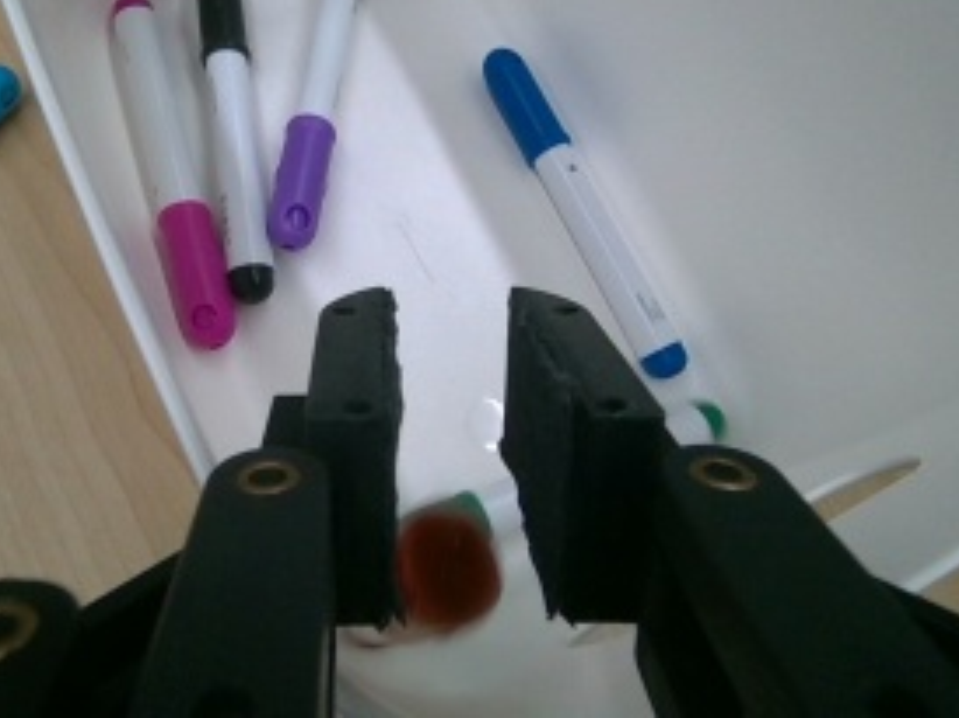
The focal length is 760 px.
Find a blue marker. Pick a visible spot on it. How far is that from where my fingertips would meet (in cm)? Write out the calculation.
Where the fingertips would meet: pixel (443, 343), depth ≈ 11.2 cm
Blue marker: pixel (540, 138), depth ≈ 27.5 cm
Ahead = object depth - fingertip depth = 27.5 - 11.2 = 16.3 cm
Right of the fingertips ≈ 4.8 cm
Down from the fingertips ≈ -6.5 cm
Straight-line distance = √(ahead² + right² + down²) = √(16.3² + 4.8² + (-6.5)²) = 18.2 cm
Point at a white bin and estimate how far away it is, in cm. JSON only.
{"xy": [831, 78], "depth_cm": 19.3}
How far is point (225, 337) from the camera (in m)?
0.237
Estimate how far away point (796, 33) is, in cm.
19.8
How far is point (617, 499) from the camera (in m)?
0.075
